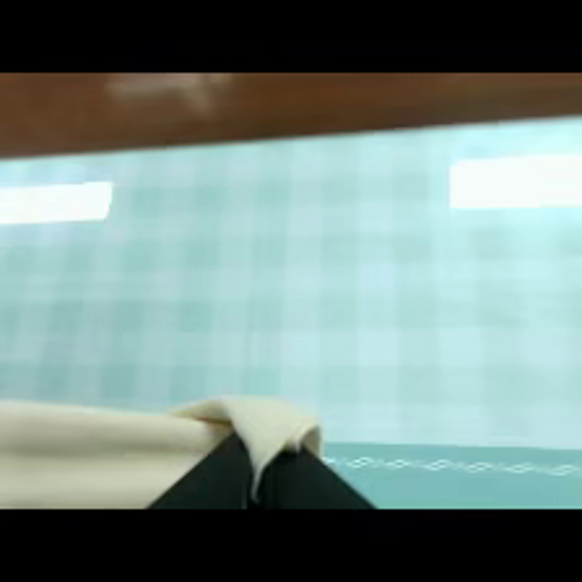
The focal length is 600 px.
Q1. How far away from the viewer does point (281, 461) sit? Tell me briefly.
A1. Estimated at 161 mm.

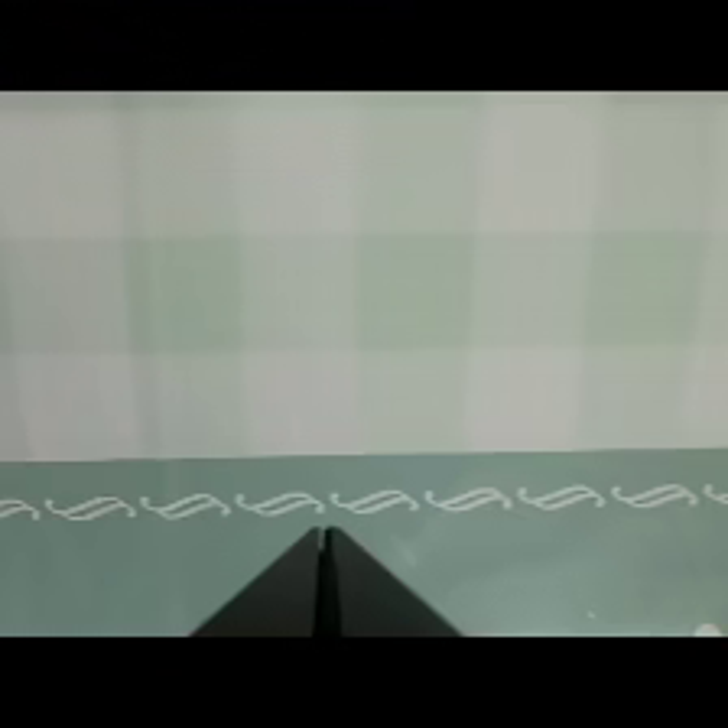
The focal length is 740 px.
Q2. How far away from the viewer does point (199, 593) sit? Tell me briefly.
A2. Estimated at 311 mm.

